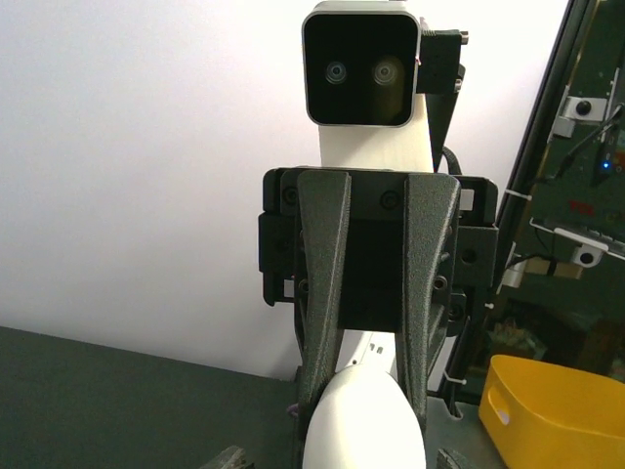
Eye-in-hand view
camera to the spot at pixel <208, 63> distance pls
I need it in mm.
695 mm
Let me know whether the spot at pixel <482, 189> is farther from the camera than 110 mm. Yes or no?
yes
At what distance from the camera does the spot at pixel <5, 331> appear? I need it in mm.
727 mm
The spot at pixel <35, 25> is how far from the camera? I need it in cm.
68.3 cm
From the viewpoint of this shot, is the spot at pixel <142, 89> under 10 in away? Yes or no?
no
